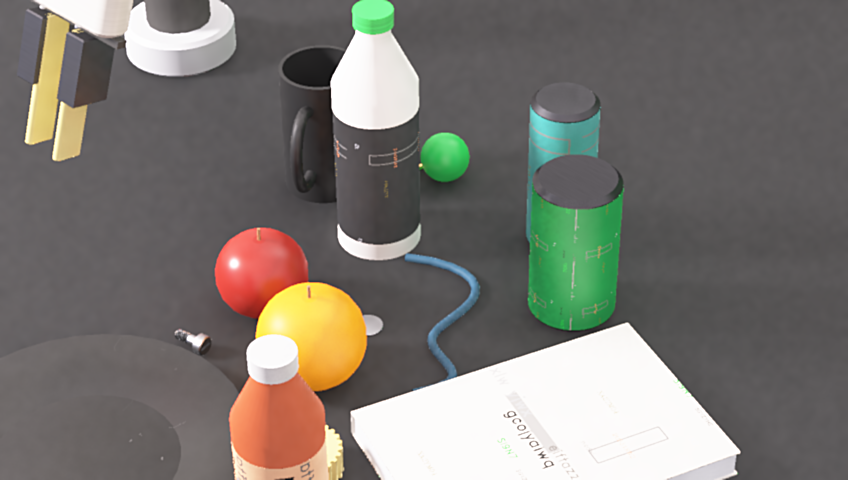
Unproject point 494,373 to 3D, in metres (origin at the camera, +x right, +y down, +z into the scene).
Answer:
(0.050, 0.095, 1.294)

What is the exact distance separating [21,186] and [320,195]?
0.25 metres

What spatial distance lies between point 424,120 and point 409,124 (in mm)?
222

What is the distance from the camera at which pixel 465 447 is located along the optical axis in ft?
4.05

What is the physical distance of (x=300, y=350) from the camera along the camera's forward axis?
1.27m

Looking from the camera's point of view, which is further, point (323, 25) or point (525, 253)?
point (323, 25)

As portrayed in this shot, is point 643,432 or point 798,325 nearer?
point 643,432

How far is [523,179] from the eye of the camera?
1520 mm

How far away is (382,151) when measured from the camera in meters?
1.37

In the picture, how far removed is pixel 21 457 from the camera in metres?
1.25

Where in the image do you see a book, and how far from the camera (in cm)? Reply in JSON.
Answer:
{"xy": [551, 421], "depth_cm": 125.4}

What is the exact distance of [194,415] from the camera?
1279 mm

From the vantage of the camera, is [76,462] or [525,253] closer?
[76,462]

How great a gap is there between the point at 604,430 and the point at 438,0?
0.64 metres

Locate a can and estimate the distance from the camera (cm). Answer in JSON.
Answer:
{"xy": [574, 242], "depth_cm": 130.6}

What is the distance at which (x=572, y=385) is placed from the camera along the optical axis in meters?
1.28

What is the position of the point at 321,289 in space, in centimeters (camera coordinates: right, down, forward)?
(-7.3, 3.5, 129.1)

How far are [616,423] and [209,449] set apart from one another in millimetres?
282

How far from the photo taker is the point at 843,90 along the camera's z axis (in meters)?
1.62
